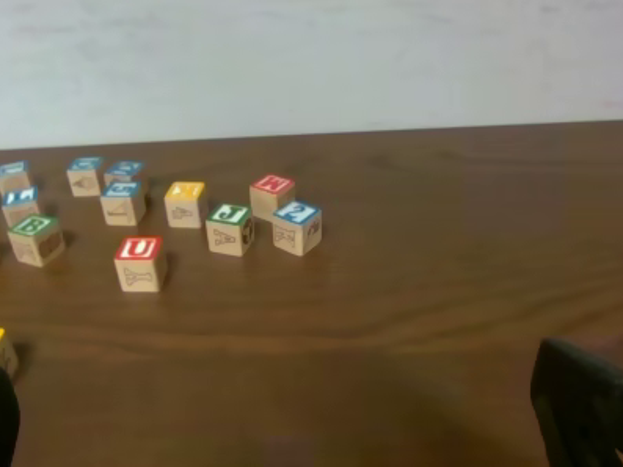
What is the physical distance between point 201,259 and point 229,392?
13.6cm

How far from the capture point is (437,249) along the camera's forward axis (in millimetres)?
421

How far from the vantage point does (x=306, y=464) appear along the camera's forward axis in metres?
0.264

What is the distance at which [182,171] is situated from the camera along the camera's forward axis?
543 millimetres

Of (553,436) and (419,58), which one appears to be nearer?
(553,436)

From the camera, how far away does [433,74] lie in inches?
23.24

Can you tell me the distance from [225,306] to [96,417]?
4.48 inches

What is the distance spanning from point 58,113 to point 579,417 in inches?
24.83

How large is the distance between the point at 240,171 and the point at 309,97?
0.130m

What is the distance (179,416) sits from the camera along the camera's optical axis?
286mm

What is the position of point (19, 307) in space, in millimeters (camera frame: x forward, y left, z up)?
(358, 216, -56)

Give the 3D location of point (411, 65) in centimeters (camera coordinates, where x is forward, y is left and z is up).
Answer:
(58.2, -11.2, 19.1)

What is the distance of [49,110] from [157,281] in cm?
34.5

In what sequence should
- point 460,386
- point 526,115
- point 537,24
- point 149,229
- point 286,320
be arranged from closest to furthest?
1. point 460,386
2. point 286,320
3. point 149,229
4. point 537,24
5. point 526,115

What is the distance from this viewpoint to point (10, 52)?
1.767 ft

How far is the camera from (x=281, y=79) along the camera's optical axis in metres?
0.580

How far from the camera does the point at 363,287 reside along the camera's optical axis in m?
0.381

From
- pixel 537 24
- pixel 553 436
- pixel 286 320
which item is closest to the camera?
pixel 553 436

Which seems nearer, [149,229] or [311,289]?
[311,289]

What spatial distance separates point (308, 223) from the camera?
0.401 meters

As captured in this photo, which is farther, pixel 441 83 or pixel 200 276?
pixel 441 83

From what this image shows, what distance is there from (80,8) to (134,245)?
315mm

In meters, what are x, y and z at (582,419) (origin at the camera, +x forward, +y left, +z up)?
(0.086, -0.043, -0.029)
